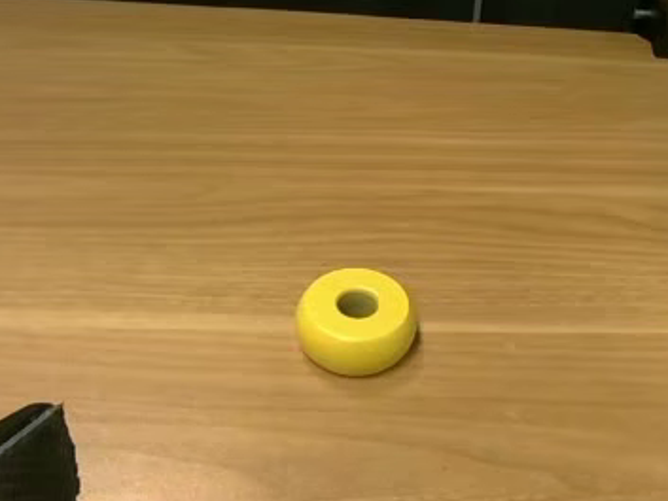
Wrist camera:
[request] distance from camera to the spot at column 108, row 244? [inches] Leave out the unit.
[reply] 14.0
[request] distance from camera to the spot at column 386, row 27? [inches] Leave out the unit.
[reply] 22.6
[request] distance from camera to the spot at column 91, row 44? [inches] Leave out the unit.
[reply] 20.7
